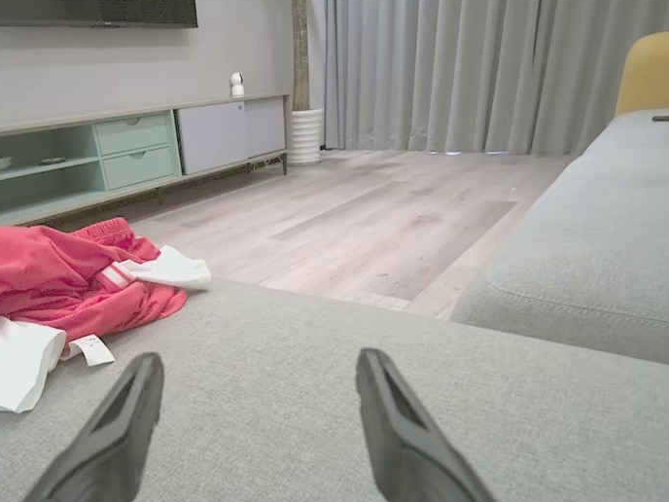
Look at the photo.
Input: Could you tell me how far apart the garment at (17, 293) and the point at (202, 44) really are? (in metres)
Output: approximately 3.027 m
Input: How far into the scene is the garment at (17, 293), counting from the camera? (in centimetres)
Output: approximately 36.0 cm
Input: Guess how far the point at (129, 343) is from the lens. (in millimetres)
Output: approximately 388 mm
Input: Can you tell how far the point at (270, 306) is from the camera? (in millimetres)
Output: approximately 471 mm
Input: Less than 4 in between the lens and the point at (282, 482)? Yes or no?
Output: no
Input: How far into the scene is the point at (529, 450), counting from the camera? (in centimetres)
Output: approximately 26.1 cm
